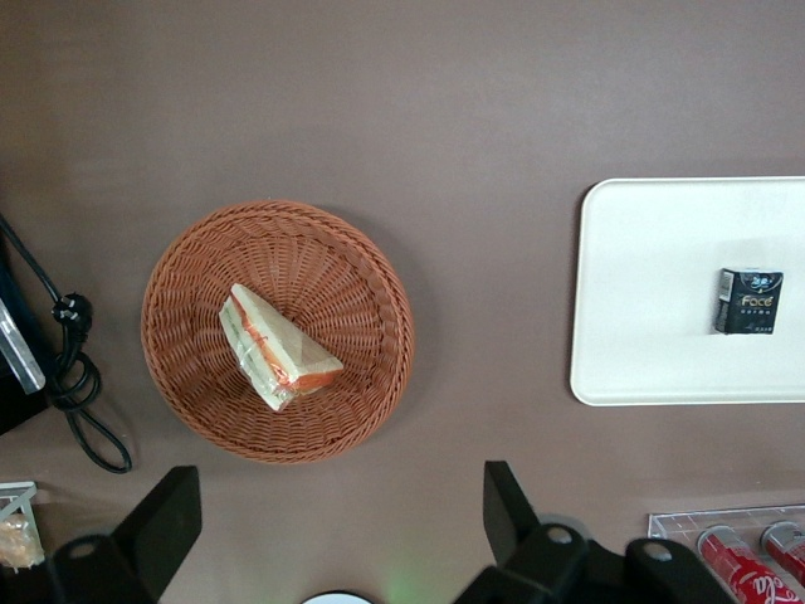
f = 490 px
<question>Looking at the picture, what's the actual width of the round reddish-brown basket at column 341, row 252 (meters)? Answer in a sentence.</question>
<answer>That'd be about 0.290m.</answer>
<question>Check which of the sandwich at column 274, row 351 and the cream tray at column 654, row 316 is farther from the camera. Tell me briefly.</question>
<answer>The cream tray, I'd say.</answer>
